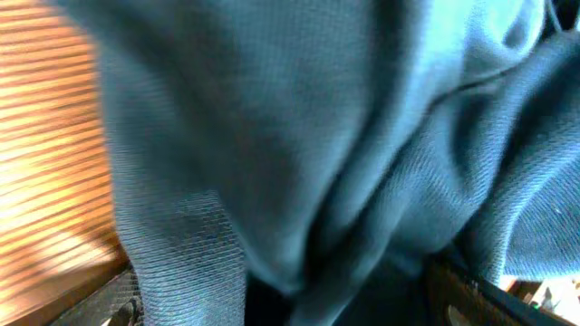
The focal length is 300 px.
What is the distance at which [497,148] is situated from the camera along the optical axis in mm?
78

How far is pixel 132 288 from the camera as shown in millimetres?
83

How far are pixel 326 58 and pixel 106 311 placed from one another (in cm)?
8.1

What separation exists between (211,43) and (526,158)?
85 mm

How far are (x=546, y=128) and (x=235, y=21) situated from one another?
0.083 m

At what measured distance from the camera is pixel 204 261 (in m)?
0.082

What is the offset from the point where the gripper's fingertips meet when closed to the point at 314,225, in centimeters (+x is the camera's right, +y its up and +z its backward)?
(0.8, 1.6, 1.3)

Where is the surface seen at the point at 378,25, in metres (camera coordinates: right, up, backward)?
(0.020, 0.032, -0.068)

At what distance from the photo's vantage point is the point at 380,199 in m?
0.081

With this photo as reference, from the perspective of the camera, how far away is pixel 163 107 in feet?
0.243

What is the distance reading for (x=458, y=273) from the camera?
0.252 ft

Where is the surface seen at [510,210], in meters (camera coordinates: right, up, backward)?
(0.059, -0.013, -0.078)

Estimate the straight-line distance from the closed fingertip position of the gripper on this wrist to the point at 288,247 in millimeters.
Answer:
18

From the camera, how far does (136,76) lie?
7.2cm

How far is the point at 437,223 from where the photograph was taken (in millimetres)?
82

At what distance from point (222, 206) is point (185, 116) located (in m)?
0.026

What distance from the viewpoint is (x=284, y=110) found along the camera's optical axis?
7.0 cm

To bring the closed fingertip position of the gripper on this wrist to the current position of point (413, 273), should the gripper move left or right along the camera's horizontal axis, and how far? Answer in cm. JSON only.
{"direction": "right", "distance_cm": 3.9}

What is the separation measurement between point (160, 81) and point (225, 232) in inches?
1.71

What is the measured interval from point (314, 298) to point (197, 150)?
56 mm

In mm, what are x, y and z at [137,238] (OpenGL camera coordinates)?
(-42, -21, -80)
